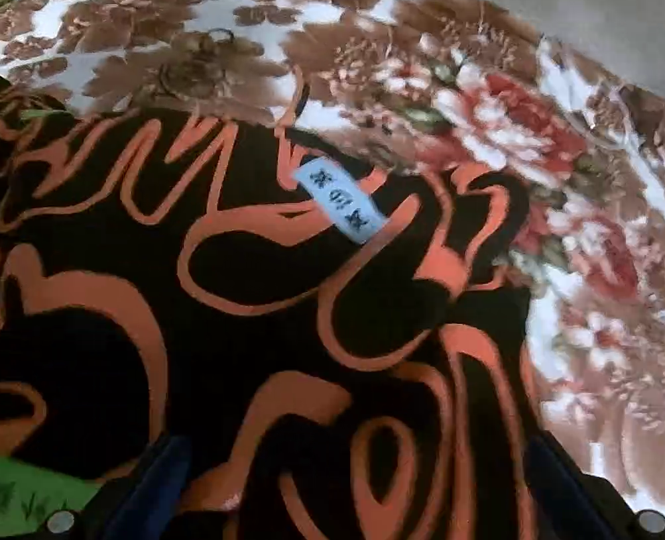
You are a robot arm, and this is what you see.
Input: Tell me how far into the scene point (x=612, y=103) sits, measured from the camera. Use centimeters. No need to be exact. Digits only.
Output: 48
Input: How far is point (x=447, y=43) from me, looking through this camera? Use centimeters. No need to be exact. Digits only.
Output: 45
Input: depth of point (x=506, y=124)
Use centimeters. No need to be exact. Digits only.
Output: 42
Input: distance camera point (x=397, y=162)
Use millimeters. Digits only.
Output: 338
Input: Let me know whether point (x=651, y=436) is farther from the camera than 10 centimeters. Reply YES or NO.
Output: YES
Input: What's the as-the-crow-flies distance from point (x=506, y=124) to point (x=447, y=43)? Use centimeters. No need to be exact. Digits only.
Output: 14
